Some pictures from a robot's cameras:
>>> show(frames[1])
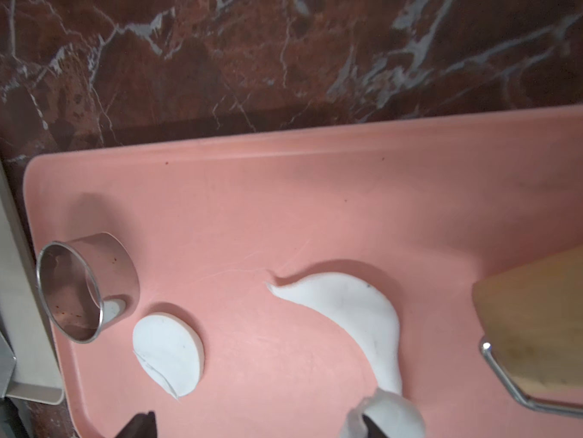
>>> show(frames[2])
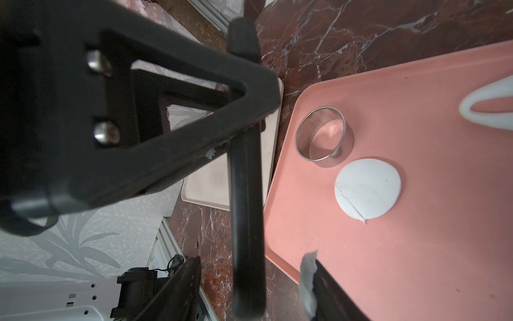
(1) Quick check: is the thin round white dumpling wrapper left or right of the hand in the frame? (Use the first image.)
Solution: left
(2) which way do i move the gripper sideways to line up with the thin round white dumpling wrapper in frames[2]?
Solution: right
